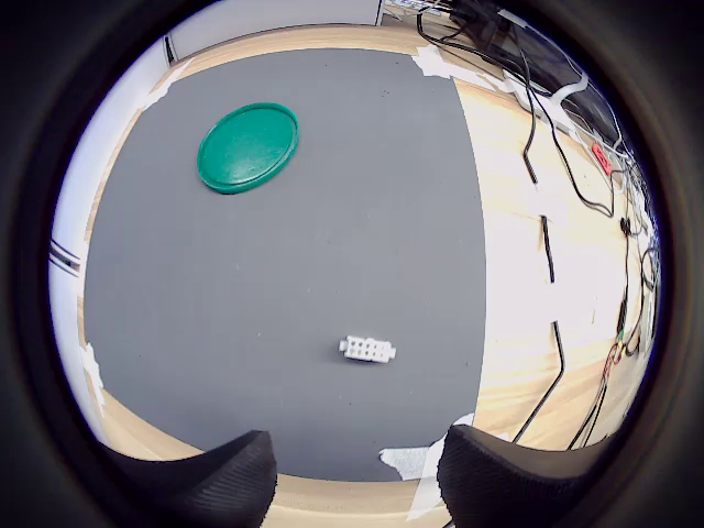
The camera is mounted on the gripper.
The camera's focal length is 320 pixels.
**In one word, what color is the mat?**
Gray

**Please tell me the depth of the surface at (267, 228) as seen from the camera.**
Around 7.7 inches.

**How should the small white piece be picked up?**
Gently pinch its long sides.

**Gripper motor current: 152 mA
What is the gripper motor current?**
The gripper motor current is 152 mA.

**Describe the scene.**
A round green object and a small white piece with holes lie on a gray mat taped to a light wooden surface. Black cables run along the right side, and two dark gripper fingers show at the bottom. The view is a round fisheye image with dark edges.

**I'd like to know how much farther the surface at (483, 241) is than the surface at (408, 455) from where the camera is.**
Around 1.2 inches.

**Looking at this photo, what's the depth of the surface at (493, 364)?**
Around 7.2 inches.

